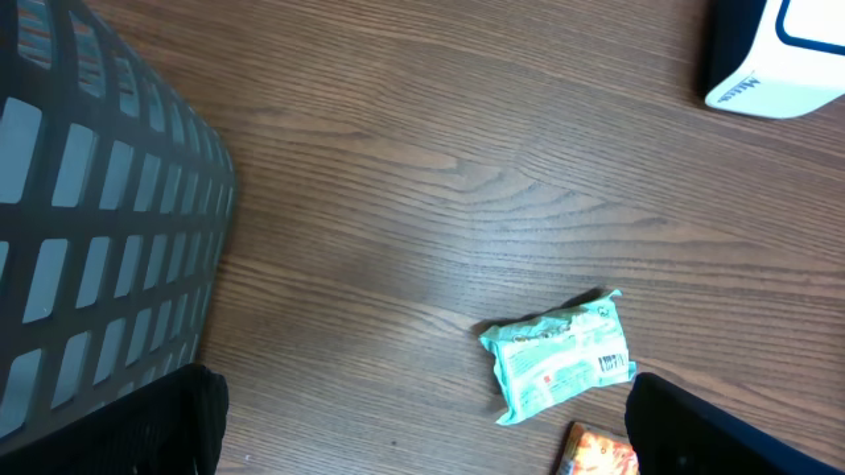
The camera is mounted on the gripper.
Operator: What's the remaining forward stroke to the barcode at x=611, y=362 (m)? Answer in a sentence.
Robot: Along where the gripper points, the separation between its tips and the barcode at x=611, y=362 is 0.194 m.
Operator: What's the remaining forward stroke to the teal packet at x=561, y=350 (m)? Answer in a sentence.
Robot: Along where the gripper points, the separation between its tips and the teal packet at x=561, y=350 is 0.191 m.
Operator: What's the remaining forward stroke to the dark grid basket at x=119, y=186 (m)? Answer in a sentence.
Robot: Along where the gripper points, the separation between its tips and the dark grid basket at x=119, y=186 is 0.080 m.
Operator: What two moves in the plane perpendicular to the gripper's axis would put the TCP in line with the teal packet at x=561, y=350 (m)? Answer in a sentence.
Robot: The in-plane displacement from the gripper axis to the teal packet at x=561, y=350 amounts to 0.107 m to the right and 0.153 m down.
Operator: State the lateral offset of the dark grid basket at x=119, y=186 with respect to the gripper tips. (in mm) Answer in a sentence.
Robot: With respect to the gripper tips, the lateral displacement of the dark grid basket at x=119, y=186 is 113 mm to the left.
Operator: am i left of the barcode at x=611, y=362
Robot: Yep
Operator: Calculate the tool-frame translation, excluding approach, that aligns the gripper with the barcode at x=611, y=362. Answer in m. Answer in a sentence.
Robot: In gripper coordinates, pointing the fingers straight at the barcode at x=611, y=362 calls for a shift of 0.151 m to the right and 0.168 m down.
